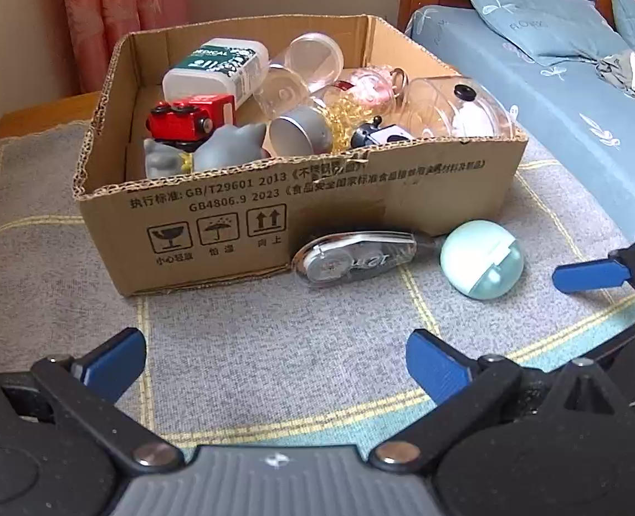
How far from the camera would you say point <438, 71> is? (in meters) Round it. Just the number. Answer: 0.29
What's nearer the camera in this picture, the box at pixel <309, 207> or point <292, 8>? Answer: box at pixel <309, 207>
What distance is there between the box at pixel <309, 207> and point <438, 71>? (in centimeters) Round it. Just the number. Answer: 18
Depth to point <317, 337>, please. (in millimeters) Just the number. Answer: 213
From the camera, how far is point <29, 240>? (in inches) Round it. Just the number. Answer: 9
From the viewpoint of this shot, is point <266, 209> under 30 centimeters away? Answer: Yes
